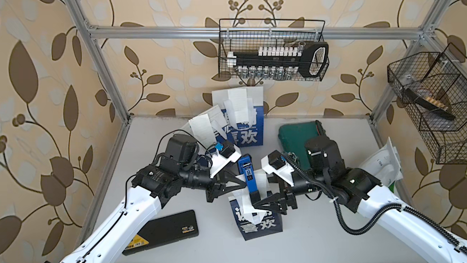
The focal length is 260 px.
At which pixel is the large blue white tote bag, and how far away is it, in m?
(244, 135), 1.064 m
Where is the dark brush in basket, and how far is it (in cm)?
(434, 104), 76.5 cm
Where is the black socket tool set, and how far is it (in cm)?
(311, 59), 85.5 cm
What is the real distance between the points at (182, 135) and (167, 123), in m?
0.68
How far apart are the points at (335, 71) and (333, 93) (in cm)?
13.0
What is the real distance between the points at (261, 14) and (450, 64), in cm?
60.8
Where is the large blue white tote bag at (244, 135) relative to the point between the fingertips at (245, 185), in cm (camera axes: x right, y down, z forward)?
1.1, -14.1, 38.4
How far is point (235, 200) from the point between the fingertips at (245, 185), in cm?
7.6
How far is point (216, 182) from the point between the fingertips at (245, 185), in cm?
10.7
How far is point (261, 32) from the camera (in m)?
0.91
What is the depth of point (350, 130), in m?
1.18
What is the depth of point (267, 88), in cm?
112.2
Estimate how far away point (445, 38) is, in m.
0.86
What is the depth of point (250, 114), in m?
1.02
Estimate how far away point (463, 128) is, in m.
0.75
